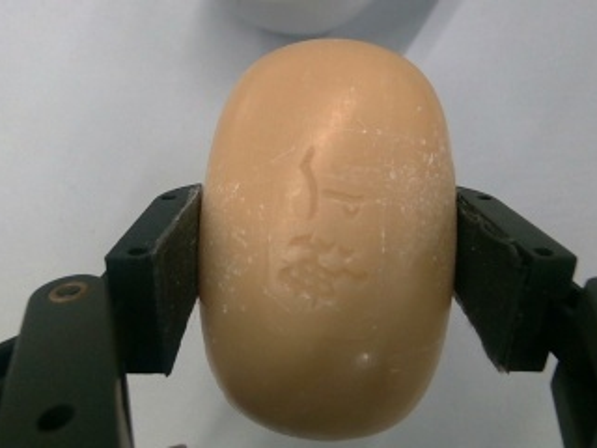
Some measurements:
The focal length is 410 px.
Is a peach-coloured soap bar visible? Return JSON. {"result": true}
